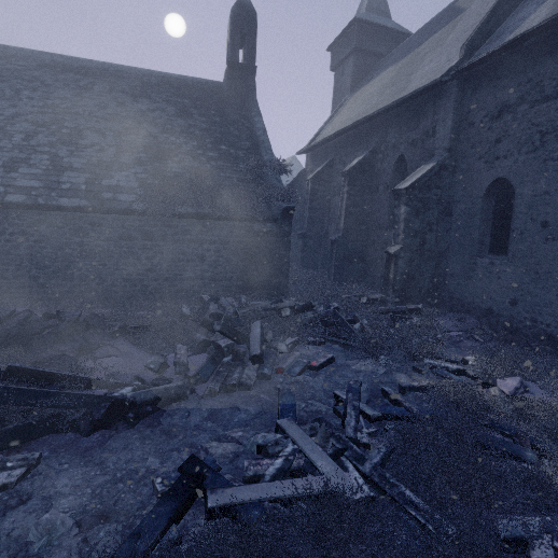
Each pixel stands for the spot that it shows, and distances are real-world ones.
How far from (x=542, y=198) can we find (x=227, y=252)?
8.43m

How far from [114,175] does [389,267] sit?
885 cm

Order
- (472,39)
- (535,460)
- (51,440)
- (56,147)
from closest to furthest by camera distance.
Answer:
(535,460) < (51,440) < (472,39) < (56,147)

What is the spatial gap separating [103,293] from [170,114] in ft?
25.0

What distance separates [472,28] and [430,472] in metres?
12.6

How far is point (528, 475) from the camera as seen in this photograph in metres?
3.56

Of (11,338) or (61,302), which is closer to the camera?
(11,338)

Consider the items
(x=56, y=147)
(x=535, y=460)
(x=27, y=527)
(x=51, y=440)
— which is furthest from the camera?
(x=56, y=147)

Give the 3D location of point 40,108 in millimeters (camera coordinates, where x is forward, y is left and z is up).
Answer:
(11842, 8106, 5857)

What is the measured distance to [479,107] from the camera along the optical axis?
8.84m

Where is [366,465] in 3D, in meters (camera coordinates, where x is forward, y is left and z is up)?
(3.89, -0.98, -2.04)

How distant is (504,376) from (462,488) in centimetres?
354

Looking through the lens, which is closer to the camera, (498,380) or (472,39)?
(498,380)

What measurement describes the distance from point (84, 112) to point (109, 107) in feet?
3.00

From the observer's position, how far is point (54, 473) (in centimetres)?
392

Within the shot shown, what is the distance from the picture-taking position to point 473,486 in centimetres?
346

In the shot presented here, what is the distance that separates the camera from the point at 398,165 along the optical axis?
12303 mm

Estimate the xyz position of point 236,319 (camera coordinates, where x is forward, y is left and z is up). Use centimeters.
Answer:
(773, 92, -86)

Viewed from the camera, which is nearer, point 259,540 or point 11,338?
point 259,540

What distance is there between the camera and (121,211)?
9.94 meters

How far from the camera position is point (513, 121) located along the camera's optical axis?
25.9 feet

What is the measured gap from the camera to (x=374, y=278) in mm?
13626

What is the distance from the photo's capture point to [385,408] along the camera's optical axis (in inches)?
202
